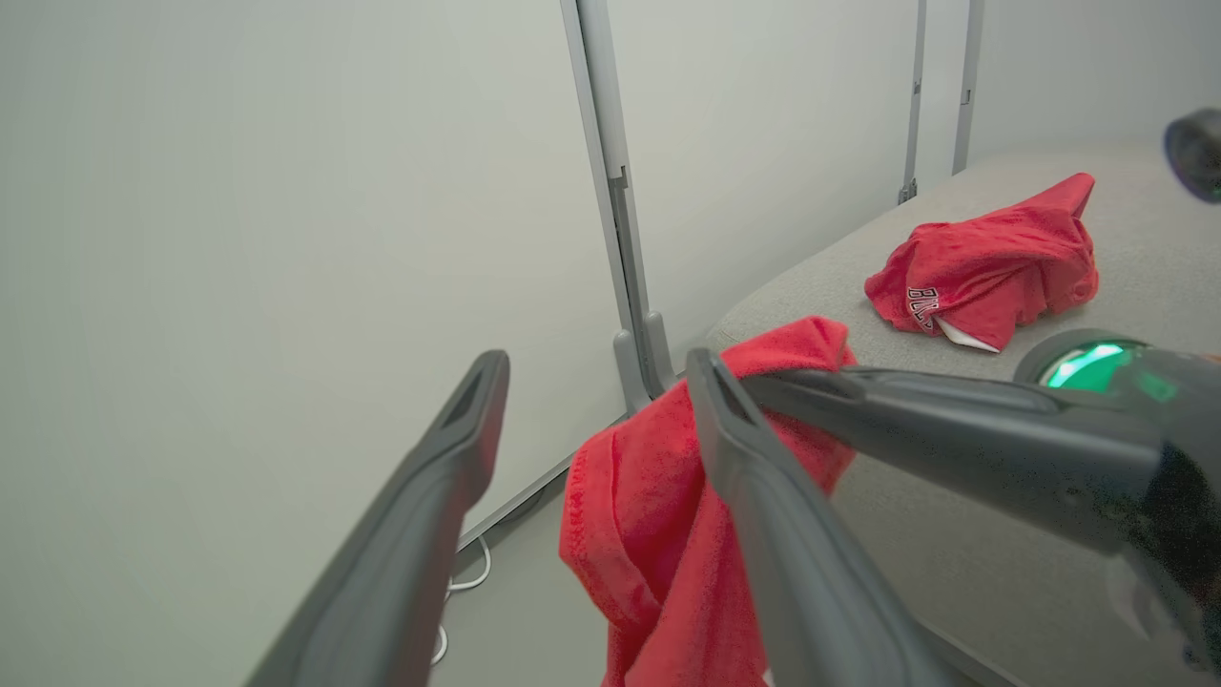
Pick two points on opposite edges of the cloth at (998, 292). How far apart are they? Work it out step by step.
Physical size ≈ 10.6 cm
Edges: (974, 218), (1012, 335)
Apparent size = √((1012 - 974)² + (335 - 218)²) = 123 px
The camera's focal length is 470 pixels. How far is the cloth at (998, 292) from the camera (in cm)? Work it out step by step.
Distance = focal length × physical size / apparent size = 470 × 10.6 / 123 = 40.5 cm
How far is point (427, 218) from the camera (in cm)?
55.5
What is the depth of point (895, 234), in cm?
64.6
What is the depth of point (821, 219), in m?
1.131
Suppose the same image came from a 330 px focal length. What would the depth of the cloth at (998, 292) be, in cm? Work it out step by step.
Distance = focal length × physical size / apparent size = 330 × 10.6 / 123 = 28.4 cm
